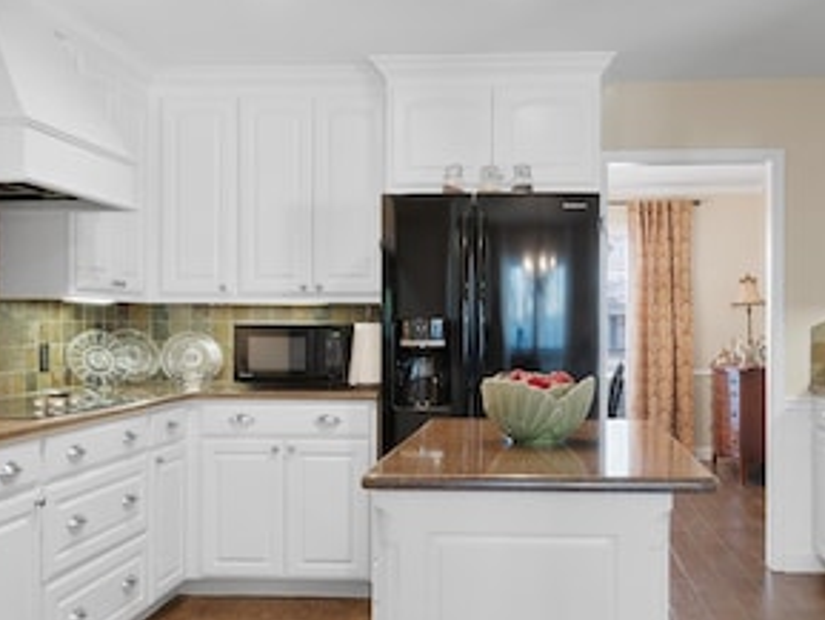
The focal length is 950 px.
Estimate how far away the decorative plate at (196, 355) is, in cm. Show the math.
Endpoints: (160, 359), (225, 359)
Physical span ≈ 32.2 cm
Span in the image = 225 - 160 = 65 px
Depth = focal length · physical span / span in the image = 950 · 32.2 / 65 = 470.6 cm
